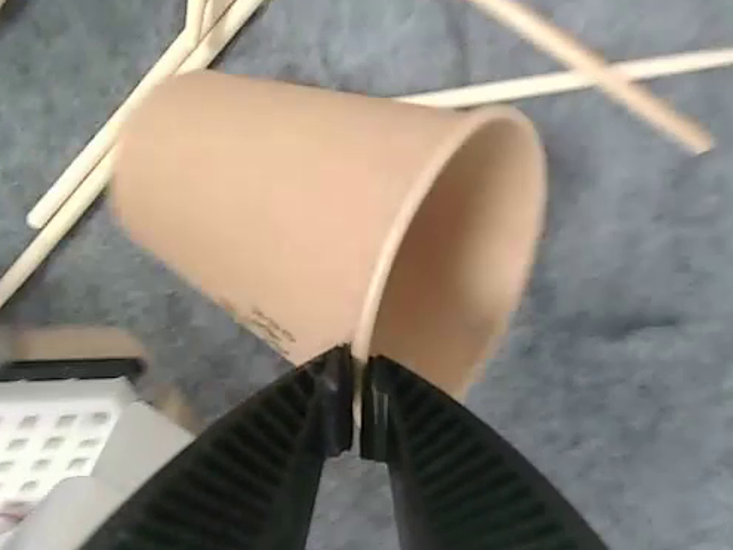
[request] Does the point at (105, 171) fall at a range of less than 0.1 m from the camera?
[reply] no
[request] how far away is the point at (717, 449) from the camera in this shot
(in meters)
[reply] 0.278 m
[request] Give me the range from the camera to the point at (107, 403). (in meters)
[reply] 0.224 m
[request] Which of the point at (480, 486) or the point at (8, 45) is the shorter distance from the camera?
[reply] the point at (480, 486)
[request] What's the range from the camera to the point at (615, 20)? (in meters)
[reply] 0.215 m
[request] For this image, is the point at (698, 488) less than 0.4 m away from the camera?
[reply] yes
[request] Let me check the distance from the point at (480, 486) to the point at (105, 171). (in meters)
[reply] 0.159 m
